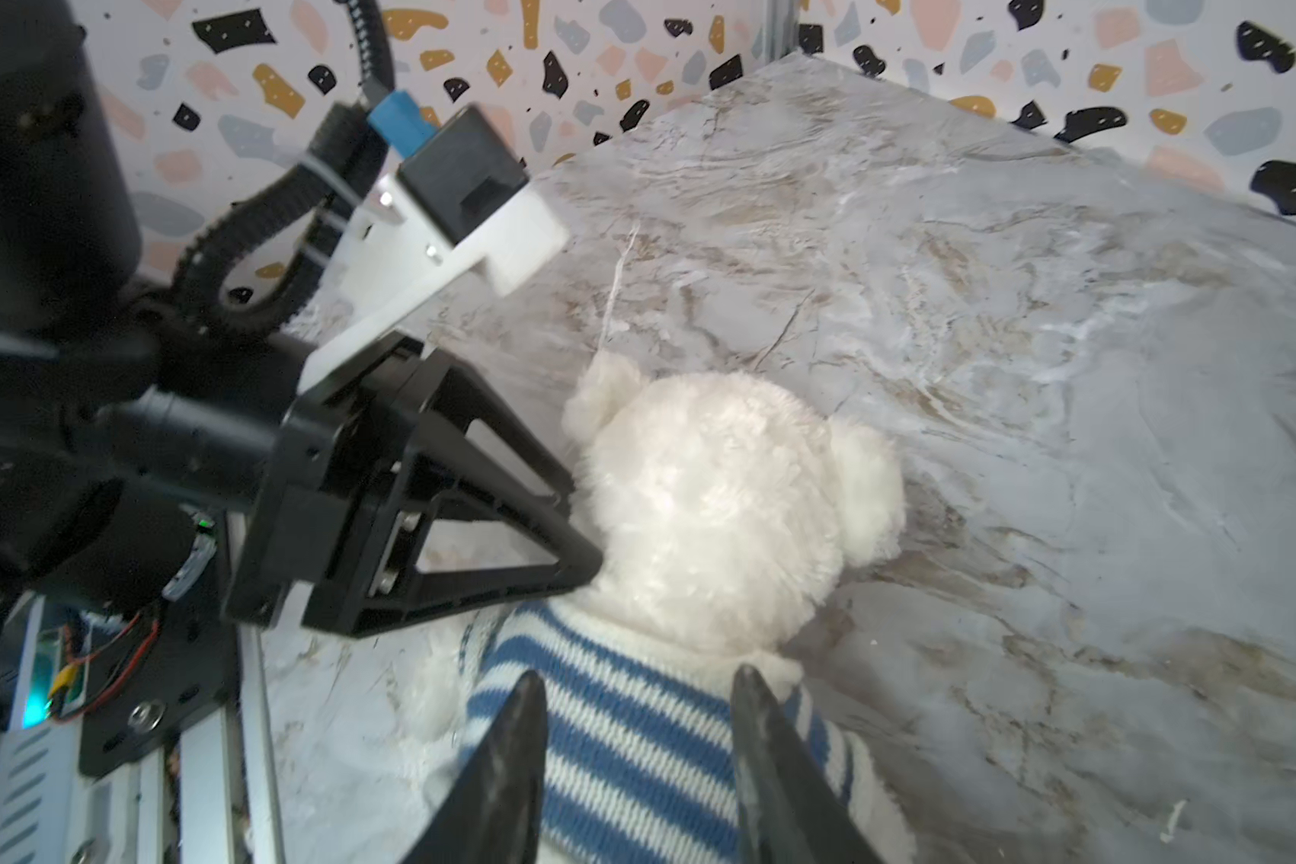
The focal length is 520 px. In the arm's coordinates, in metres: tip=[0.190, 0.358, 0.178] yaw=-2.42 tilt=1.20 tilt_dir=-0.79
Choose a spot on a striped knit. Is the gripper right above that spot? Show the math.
Striped knit: pixel (638, 766)
Where the gripper would land: (670, 764)
Gap right in the image: about -0.009 m
Gap up in the image: about 0.000 m
Image right, in the arm's axes = (cos(yaw), sin(yaw)) = (cos(-2.42), sin(-2.42)) = (-0.751, -0.661)
Image up, in the arm's axes = (-sin(yaw), cos(yaw)) = (0.661, -0.751)
Move = gap right * image right + gap up * image up = -0.009 * (-0.751, -0.661) + 0.000 * (0.661, -0.751) = (0.007, 0.006) m
Goal = tip + move = (0.190, 0.358) + (0.007, 0.006) = (0.197, 0.364) m
Distance to move = sqrt(0.007^2 + 0.006^2) = 0.009 m
Lined up (within 0.02 m)? 0.009 < 0.02, so yes
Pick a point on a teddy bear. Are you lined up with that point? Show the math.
Teddy bear: pixel (739, 497)
Where the gripper would land: (670, 764)
Gap right in the image: about 0.029 m
Gap up in the image: about 0.074 m
Image right, in the arm's axes = (cos(yaw), sin(yaw)) = (cos(-2.42), sin(-2.42)) = (-0.751, -0.661)
Image up, in the arm's axes = (-sin(yaw), cos(yaw)) = (0.661, -0.751)
Move = gap right * image right + gap up * image up = 0.029 * (-0.751, -0.661) + 0.074 * (0.661, -0.751) = (0.027, -0.075) m
Goal = tip + move = (0.190, 0.358) + (0.027, -0.075) = (0.217, 0.283) m
Distance to move = sqrt(0.027^2 + (-0.075)^2) = 0.080 m
Lined up (within 0.02 m)? 0.080 >= 0.02, so no
